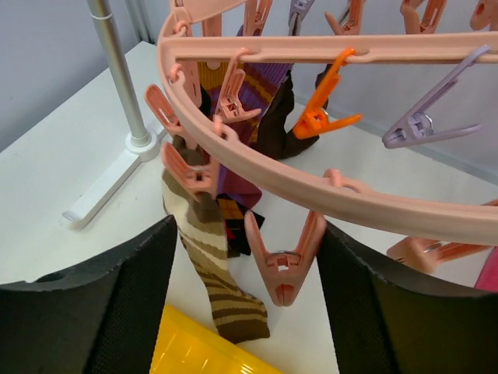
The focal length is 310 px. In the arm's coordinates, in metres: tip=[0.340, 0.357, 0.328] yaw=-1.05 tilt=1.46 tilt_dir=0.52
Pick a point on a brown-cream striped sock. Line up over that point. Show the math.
Brown-cream striped sock: pixel (239, 313)
Where the gripper would land: (250, 323)
Gap right in the image: about -0.014 m
Gap up in the image: about 0.010 m
Image right, in the arm's axes = (cos(yaw), sin(yaw)) = (cos(-1.05), sin(-1.05)) = (0.498, -0.867)
Image up, in the arm's axes = (-sin(yaw), cos(yaw)) = (0.867, 0.498)
Move = gap right * image right + gap up * image up = -0.014 * (0.498, -0.867) + 0.010 * (0.867, 0.498) = (0.002, 0.017) m
Target = tip + move = (0.340, 0.357) + (0.002, 0.017) = (0.342, 0.374) m
Distance to move = sqrt(0.002^2 + 0.017^2) = 0.017 m
Lined up to begin with (within 0.02 m)? 0.017 < 0.02, so yes
